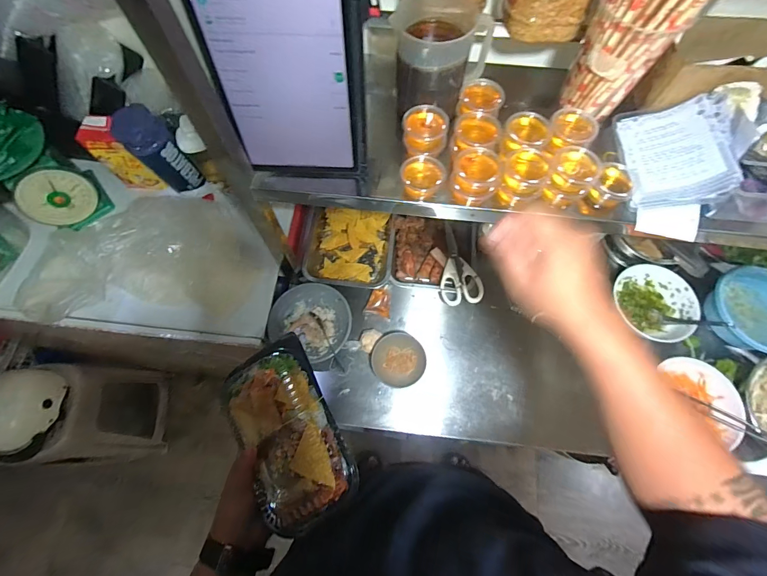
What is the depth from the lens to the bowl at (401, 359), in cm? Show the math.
Opposite edges: (369, 359), (426, 359)
Actual size across the view ≈ 12.7 cm
Size in pixels = 426 - 369 = 57 px
Focal length ≈ 360 px
Distance = focal length · actual size / size in pixels = 360 · 12.7 / 57 = 80.2 cm
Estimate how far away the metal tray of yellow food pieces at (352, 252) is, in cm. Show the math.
Opposite edges: (304, 251), (388, 251)
Actual size across the view ≈ 20.9 cm
Size in pixels = 388 - 304 = 84 px
Distance = focal length · actual size / size in pixels = 360 · 20.9 / 84 = 89.6 cm
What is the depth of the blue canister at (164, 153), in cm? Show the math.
Opposite edges: (118, 110), (201, 186)
Actual size across the view ≈ 24.5 cm
Size in pixels = √((201 - 118)² + (186 - 110)²) = 113 px
Distance = focal length · actual size / size in pixels = 360 · 24.5 / 113 = 78.1 cm
